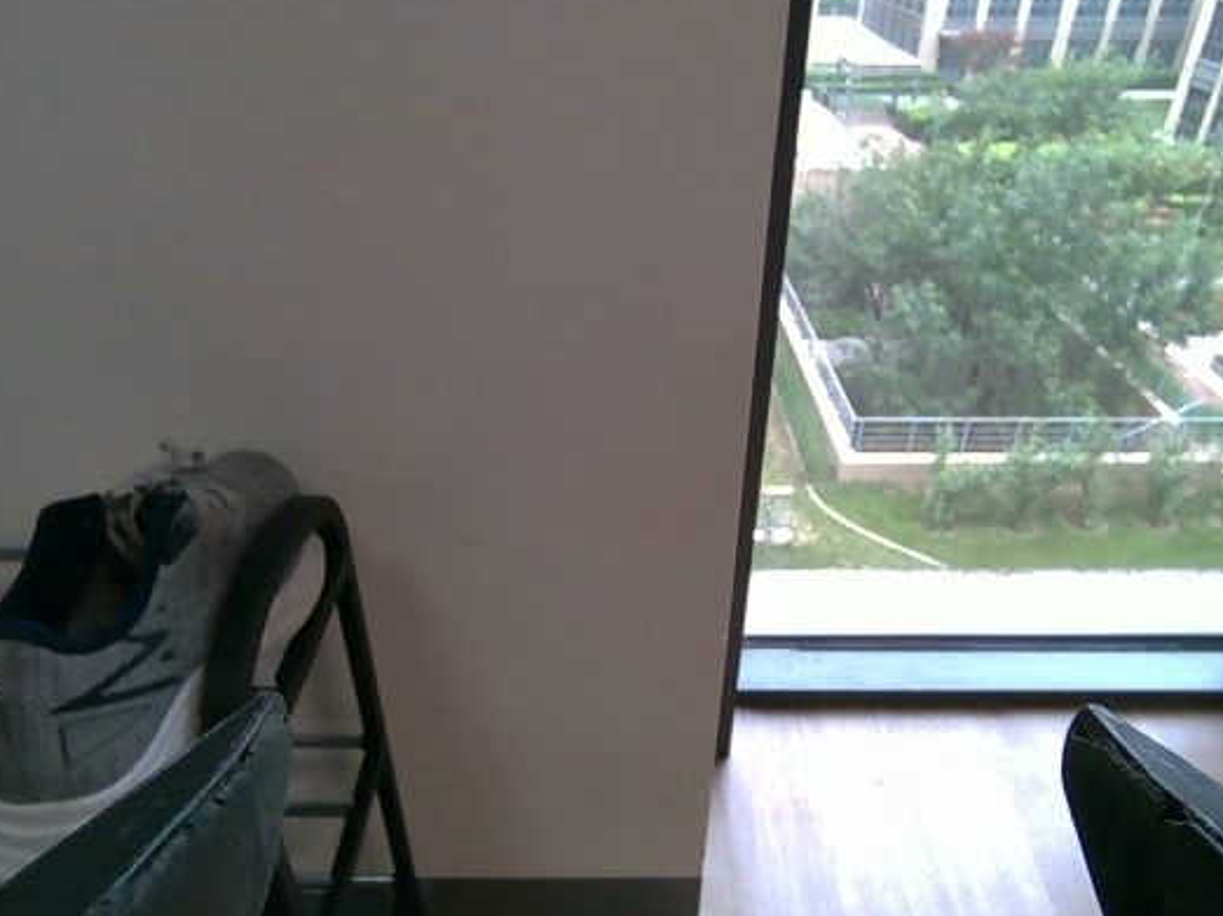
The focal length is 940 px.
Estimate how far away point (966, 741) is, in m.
1.111
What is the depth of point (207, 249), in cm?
49.2
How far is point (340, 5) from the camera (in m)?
0.432
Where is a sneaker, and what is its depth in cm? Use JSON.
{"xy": [69, 694], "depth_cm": 33.0}
